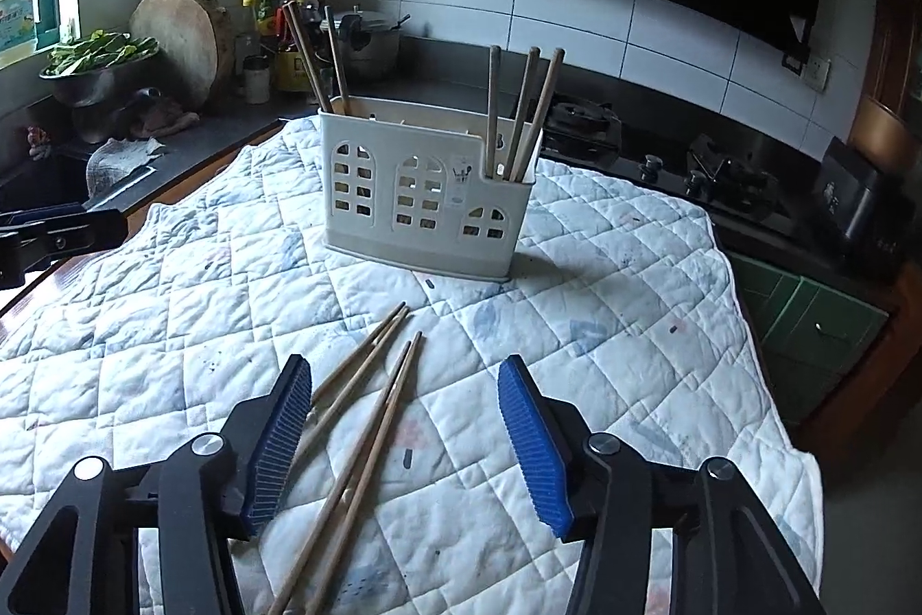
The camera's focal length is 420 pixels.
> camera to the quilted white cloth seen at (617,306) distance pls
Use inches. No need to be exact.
That's 15 inches.
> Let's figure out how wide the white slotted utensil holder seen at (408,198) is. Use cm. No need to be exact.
Looks like 18 centimeters.
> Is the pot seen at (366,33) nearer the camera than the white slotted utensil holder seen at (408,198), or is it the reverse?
The white slotted utensil holder sits closer.
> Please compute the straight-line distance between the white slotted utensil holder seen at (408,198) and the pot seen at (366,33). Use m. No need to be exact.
My estimate is 0.75 meters.
